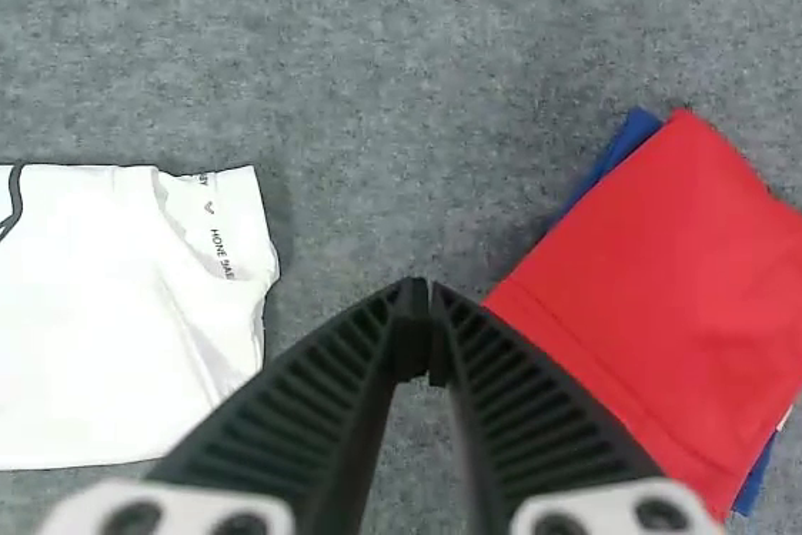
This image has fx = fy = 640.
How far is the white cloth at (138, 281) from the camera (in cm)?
29.3
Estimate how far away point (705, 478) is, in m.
0.296
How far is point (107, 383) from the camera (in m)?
0.295
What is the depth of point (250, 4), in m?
0.347
